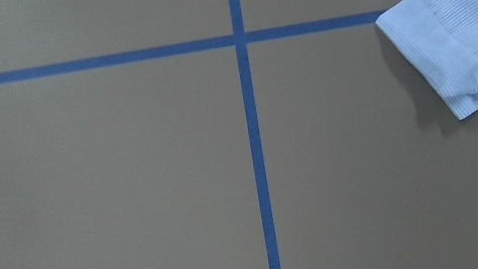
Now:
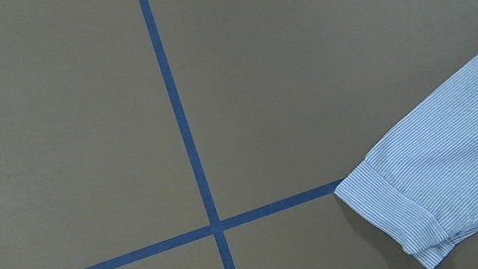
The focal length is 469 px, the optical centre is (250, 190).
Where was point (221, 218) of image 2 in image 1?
[246, 29]
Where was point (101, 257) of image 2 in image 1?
[109, 49]
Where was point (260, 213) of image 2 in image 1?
[290, 30]
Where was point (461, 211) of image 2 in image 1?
out of view
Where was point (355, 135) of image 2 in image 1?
out of view
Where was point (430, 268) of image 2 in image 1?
[460, 117]
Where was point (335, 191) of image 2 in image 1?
[376, 21]
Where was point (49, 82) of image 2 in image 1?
out of view
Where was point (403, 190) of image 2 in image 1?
[452, 31]
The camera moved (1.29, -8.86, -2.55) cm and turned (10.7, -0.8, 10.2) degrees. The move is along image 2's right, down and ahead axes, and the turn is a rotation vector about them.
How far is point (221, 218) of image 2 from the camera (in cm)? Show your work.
Match in image 1: (246, 29)
Lens distortion: small
Corrected for the turn = (246, 29) rotated by (-10.7, 0.8, -10.2) degrees = (233, 124)
Shift in y = 124 - 218 = -94 px
Pixels from centre = 124 - 190 = -66 px
Depth = (focal length * move down - pixels from centre * move ahead) / shift = (469 * (-8.86) - (-66) * (-2.55)) / (-94) = (-4155.34 - 168.3) / (-94) = -4323.64 / (-94) = 46.0 cm
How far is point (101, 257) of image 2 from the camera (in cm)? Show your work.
Match in image 1: (109, 49)
Lens distortion: small
Corrected for the turn = (109, 49) rotated by (-10.7, 0.8, -10.2) degrees = (106, 166)
Shift in y = 166 - 257 = -91 px
Pixels from centre = 166 - 190 = -24 px
Depth = (focal length * move down - pixels from centre * move ahead) / shift = (469 * (-8.86) - (-24) * (-2.55)) / (-91) = (-4155.34 - 61.2) / (-91) = -4216.54 / (-91) = 46.3 cm
